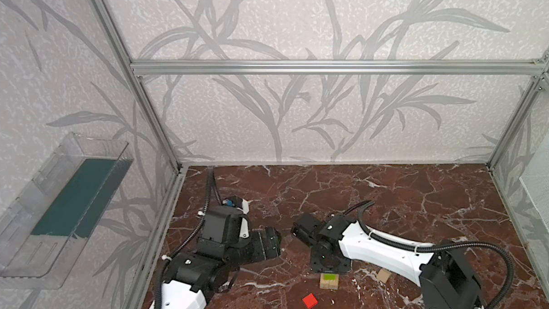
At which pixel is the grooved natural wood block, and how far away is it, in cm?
(327, 281), 91.3 cm
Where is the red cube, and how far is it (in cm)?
(310, 300), 89.8 cm
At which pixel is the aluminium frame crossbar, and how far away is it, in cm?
(137, 67), 95.6 cm
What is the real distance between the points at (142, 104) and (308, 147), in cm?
55.4
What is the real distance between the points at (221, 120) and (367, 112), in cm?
49.8
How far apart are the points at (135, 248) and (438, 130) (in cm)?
107.5
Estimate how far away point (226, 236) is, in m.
0.594
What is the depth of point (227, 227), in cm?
58.9
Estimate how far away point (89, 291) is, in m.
0.830
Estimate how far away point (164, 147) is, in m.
1.160
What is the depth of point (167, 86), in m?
1.032
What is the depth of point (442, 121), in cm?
115.6
